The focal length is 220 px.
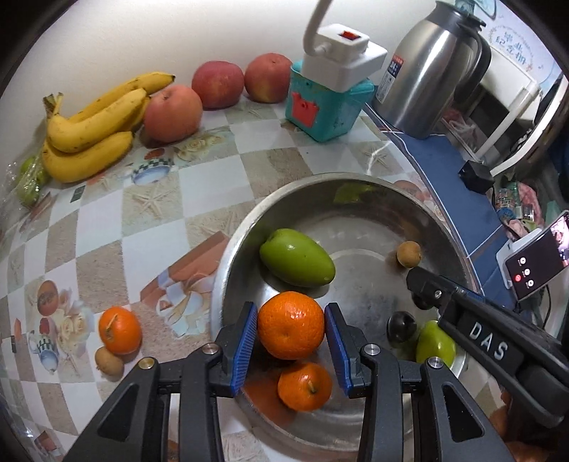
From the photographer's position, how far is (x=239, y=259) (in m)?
0.145

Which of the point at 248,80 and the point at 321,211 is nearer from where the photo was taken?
the point at 321,211

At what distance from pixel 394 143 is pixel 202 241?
29.5 centimetres

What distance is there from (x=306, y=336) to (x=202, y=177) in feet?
0.572

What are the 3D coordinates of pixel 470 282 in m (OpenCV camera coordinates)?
(0.184, 0.032, 0.161)

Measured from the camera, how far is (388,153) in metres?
0.256

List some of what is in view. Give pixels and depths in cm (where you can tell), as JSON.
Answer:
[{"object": "steel kettle", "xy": [430, 68]}, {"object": "small brown fruit", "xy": [108, 360]}, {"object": "white power strip", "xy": [343, 60]}, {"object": "teal box", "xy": [325, 107], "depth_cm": 19.2}, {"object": "green fruit", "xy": [297, 258], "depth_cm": 14.8}, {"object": "phone", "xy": [535, 263]}]

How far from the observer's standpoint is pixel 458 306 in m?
0.067

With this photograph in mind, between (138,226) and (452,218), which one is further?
(452,218)

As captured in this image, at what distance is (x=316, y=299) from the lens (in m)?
0.172

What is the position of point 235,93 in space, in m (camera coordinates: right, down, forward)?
(-0.070, -0.209, 0.232)

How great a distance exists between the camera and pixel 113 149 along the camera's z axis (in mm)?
173

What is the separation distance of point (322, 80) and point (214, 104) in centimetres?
15.7

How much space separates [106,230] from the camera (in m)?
0.159

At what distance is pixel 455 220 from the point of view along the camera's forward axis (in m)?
0.235

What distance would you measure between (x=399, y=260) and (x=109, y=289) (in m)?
0.268

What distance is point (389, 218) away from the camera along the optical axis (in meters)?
0.199

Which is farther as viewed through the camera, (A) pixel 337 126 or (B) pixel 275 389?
(A) pixel 337 126
